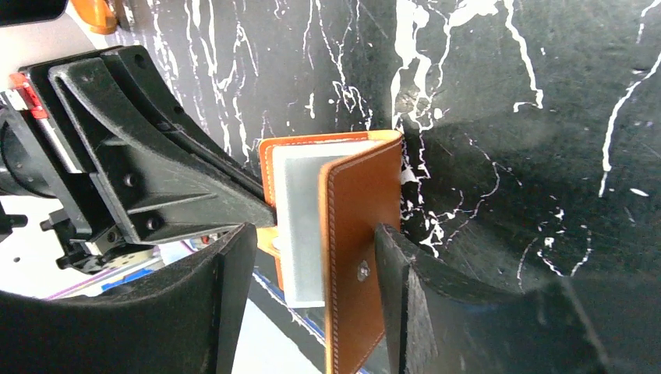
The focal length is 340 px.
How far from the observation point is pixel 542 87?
12.5 cm

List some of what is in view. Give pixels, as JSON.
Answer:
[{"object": "round snap", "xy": [362, 269]}]

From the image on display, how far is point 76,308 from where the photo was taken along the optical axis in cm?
4.4

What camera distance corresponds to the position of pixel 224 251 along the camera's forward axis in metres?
0.107

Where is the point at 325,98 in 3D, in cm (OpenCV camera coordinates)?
(-0.4, -5.7, 21.0)

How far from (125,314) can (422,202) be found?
0.153 meters

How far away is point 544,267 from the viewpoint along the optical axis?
5.74 inches

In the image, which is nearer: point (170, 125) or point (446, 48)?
point (446, 48)

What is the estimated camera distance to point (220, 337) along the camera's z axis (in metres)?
0.100

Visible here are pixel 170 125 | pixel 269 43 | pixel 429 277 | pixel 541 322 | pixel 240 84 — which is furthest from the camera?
pixel 240 84

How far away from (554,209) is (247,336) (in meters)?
0.447

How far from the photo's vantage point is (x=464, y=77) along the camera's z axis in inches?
5.69

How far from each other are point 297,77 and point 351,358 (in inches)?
6.70

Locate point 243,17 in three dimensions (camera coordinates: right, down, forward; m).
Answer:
(-0.064, -0.126, 0.245)

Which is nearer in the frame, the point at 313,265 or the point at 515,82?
the point at 515,82

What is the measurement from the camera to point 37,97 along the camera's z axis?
0.483ft

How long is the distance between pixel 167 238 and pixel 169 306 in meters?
0.138

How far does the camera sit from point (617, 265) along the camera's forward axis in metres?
0.125
